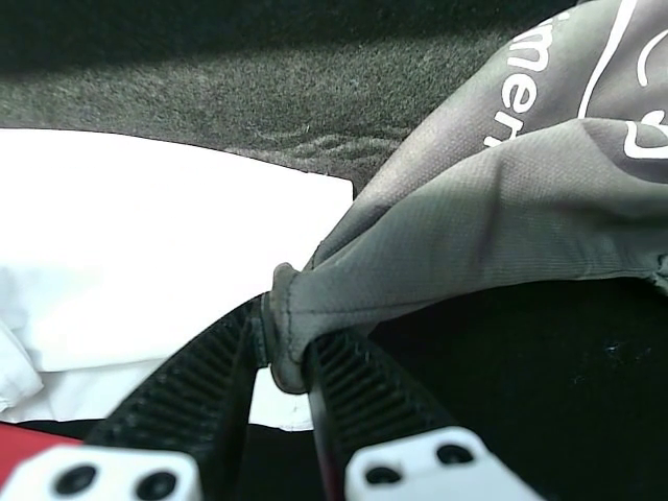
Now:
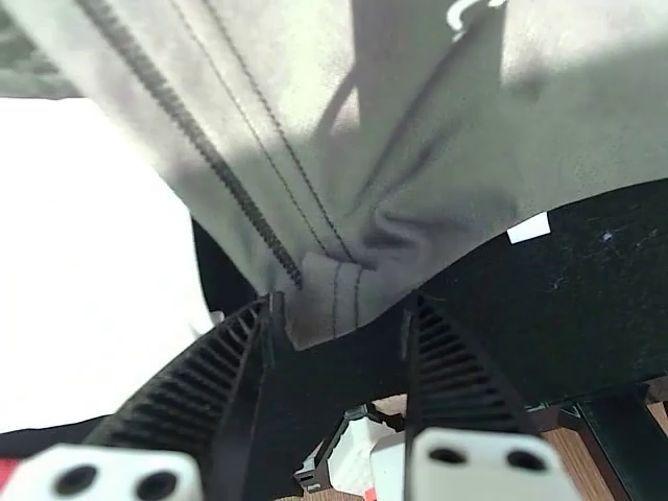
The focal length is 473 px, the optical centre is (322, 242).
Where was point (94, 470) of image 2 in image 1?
on the gripper
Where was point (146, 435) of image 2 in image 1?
on the gripper
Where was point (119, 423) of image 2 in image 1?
on the gripper
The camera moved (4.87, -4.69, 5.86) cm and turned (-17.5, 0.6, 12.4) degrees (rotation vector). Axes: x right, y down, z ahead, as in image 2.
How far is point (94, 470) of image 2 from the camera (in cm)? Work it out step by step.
Match in image 1: it moves with the camera, so can't triangulate
Depth by eye ≈ 7.3 cm
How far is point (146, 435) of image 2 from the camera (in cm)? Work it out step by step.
Match in image 1: it moves with the camera, so can't triangulate
Depth by eye ≈ 8.4 cm
